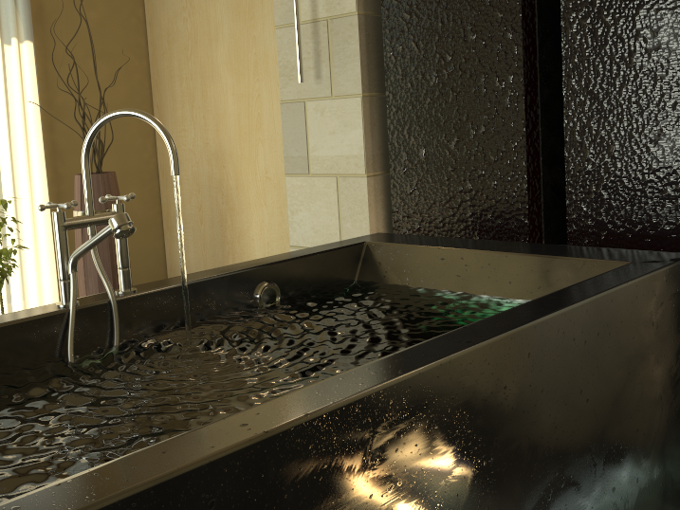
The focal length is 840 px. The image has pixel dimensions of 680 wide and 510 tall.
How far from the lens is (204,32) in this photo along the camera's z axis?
14.0 feet

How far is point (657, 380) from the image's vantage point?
2.06m

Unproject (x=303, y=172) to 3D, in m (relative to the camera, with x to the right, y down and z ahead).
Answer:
(-0.15, -0.35, 3.48)

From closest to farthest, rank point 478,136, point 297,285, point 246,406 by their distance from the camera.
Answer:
point 246,406
point 297,285
point 478,136

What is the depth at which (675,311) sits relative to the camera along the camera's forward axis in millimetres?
2114

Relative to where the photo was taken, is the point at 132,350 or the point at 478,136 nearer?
the point at 132,350

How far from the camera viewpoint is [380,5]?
3.24 metres

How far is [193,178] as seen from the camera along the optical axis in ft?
14.9

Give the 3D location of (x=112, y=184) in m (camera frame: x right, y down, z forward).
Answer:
(-1.00, -0.31, 3.65)

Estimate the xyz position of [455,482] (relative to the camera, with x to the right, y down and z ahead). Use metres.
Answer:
(0.20, 0.39, 1.45)

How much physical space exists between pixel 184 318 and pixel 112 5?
9.25 feet

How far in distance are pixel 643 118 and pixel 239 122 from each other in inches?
87.5

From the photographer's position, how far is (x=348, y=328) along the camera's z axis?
2.09 m

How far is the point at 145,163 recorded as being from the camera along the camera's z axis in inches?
184

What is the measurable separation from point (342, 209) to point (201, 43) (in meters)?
1.50

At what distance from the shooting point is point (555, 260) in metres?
2.27

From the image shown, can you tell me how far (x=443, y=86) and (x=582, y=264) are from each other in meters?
1.01

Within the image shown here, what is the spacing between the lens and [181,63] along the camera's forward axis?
175 inches

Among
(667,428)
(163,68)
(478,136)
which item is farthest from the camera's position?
(163,68)

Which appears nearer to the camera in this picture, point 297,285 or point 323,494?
point 323,494

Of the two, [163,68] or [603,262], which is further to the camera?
[163,68]

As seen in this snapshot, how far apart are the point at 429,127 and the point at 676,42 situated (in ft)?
2.99

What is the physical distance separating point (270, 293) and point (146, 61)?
8.73 feet
